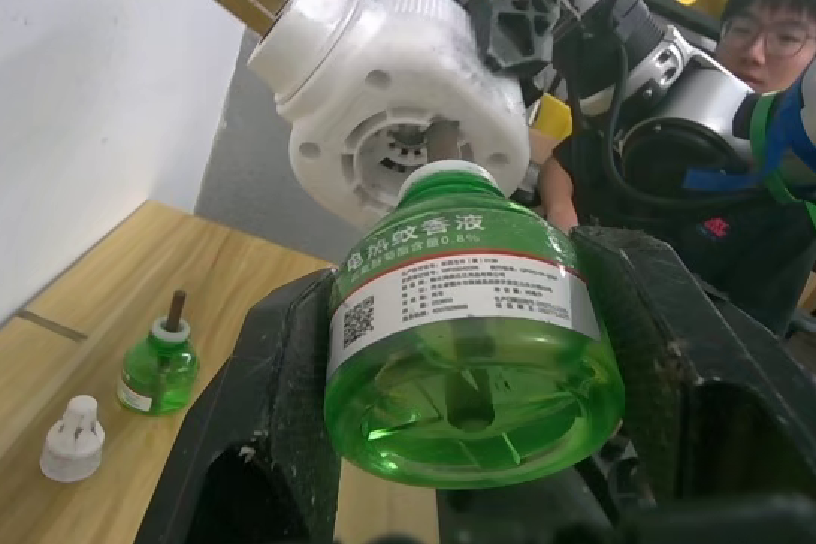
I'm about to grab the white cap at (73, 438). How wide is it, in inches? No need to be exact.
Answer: Approximately 1 in.
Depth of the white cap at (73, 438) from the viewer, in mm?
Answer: I'd estimate 270 mm.
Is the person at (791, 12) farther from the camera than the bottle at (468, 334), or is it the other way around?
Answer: The person, I'd say.
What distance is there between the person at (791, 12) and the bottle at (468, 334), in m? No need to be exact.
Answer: They're about 1.05 m apart.
